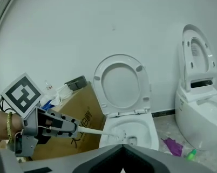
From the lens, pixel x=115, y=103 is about 0.566 m away.
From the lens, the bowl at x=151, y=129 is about 0.389 m away.
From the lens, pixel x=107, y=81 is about 0.546 m away.
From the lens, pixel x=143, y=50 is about 0.683 m away.
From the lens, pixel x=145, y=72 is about 0.457 m away.
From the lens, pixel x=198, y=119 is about 0.323 m away.
